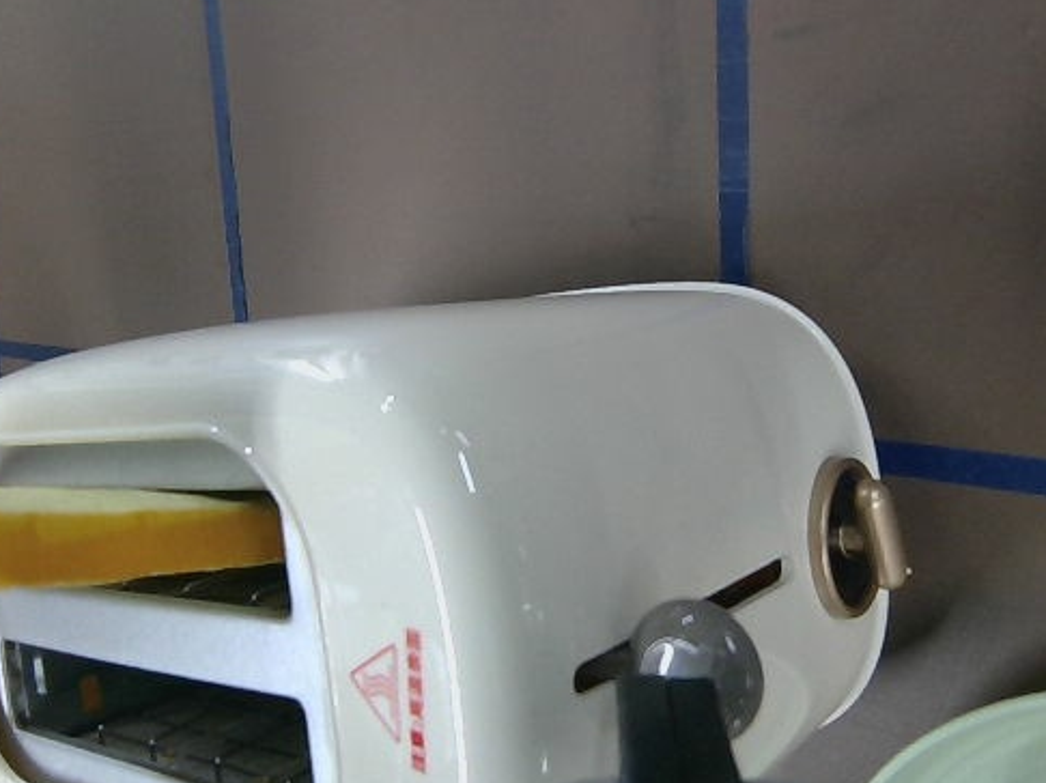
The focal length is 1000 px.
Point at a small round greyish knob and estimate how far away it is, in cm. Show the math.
Location: (685, 637)
Edges: (644, 615), (761, 696)
Size in the image = √((761 - 644)² + (696 - 615)²) = 142 px
Real size ≈ 2.3 cm
Depth = focal length · real size / size in the image = 1000 · 2.3 / 142 = 16.2 cm
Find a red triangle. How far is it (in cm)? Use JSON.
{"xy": [375, 678], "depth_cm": 17.3}
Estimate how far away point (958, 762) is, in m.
0.28
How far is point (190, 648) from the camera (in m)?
0.22
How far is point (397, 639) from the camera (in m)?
0.17
